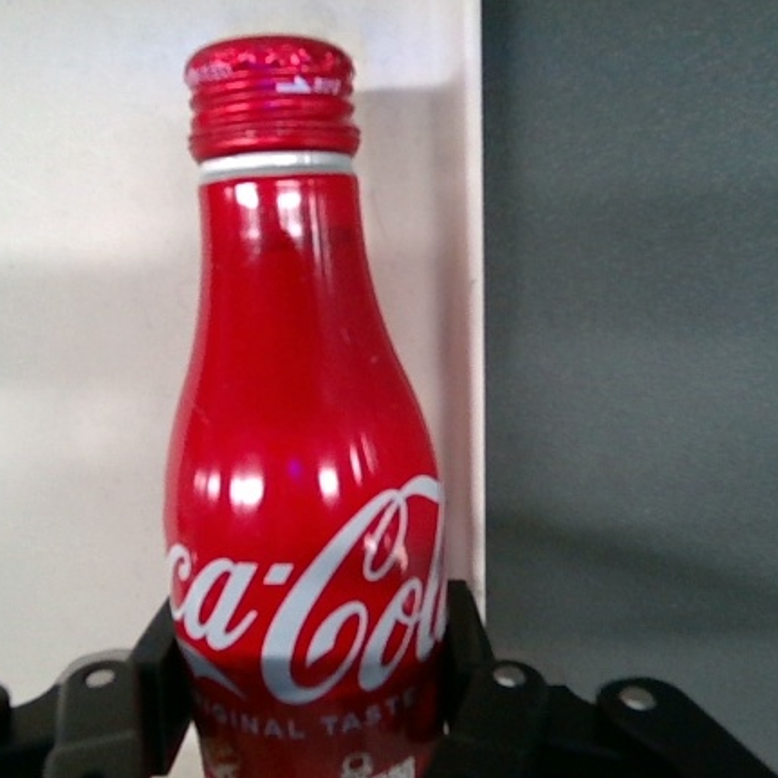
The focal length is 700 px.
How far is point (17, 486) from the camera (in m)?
0.19
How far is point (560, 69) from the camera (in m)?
0.15
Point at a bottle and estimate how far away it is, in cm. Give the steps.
Location: (295, 482)
Edges: (175, 426), (423, 418)
Apparent size = sqrt((423 - 175)**2 + (426 - 418)**2) = 248 px
Real size ~ 4.3 cm
Depth = focal length * real size / apparent size = 700 * 4.3 / 248 = 12.1 cm
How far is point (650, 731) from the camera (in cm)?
9.1
